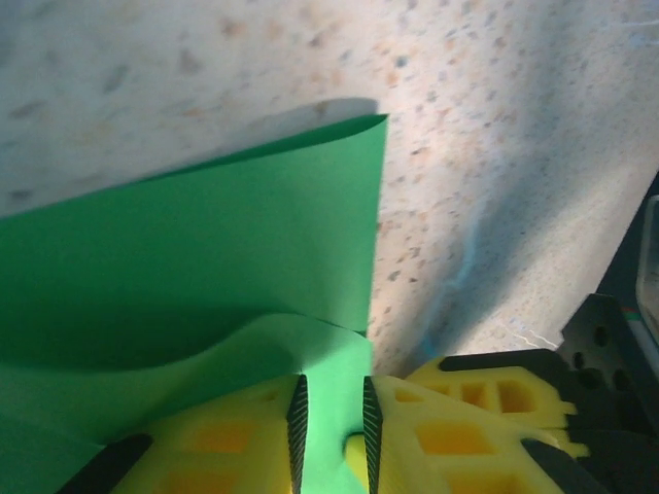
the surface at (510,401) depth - 12.6 cm
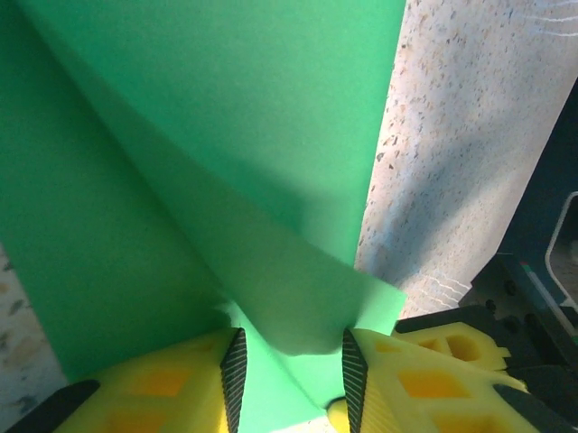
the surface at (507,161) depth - 30.8 cm
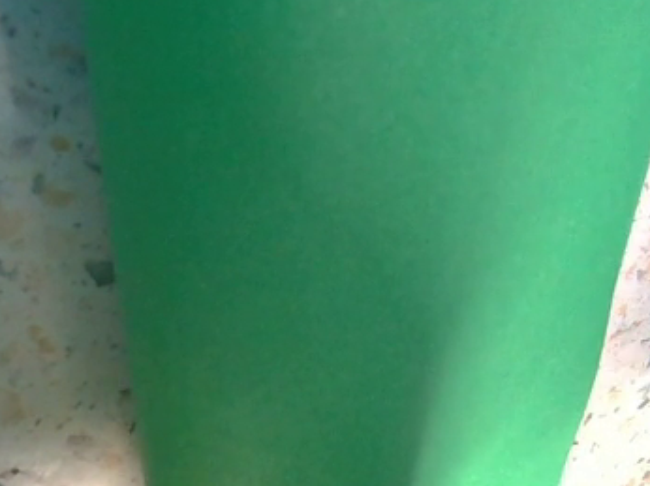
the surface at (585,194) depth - 10.7 cm
